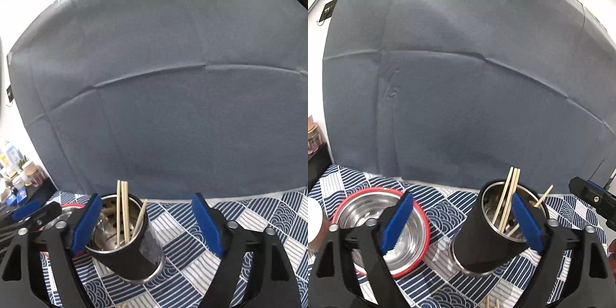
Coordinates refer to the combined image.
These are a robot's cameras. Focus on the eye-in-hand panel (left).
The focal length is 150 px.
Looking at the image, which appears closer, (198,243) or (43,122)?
(198,243)

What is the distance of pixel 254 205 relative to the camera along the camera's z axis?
0.293m

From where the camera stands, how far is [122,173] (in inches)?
14.21

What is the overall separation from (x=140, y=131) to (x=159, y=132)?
0.040 metres

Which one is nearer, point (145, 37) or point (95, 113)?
point (145, 37)

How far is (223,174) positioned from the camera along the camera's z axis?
11.71 inches

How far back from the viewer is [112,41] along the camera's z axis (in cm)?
19.8

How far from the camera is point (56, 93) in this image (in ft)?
0.895

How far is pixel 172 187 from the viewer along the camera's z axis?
35.2 centimetres

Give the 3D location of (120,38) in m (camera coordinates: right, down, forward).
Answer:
(-0.055, -0.207, 0.193)

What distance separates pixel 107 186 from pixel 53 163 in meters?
0.227

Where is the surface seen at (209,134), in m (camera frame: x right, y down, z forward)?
(0.105, -0.036, 0.258)

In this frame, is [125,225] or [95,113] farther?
[95,113]

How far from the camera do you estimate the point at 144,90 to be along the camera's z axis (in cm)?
23.9

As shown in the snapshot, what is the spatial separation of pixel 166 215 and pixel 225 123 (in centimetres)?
25.4

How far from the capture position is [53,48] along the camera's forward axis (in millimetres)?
213

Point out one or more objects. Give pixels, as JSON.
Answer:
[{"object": "counter", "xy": [287, 227]}]

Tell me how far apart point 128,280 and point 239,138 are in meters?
0.353
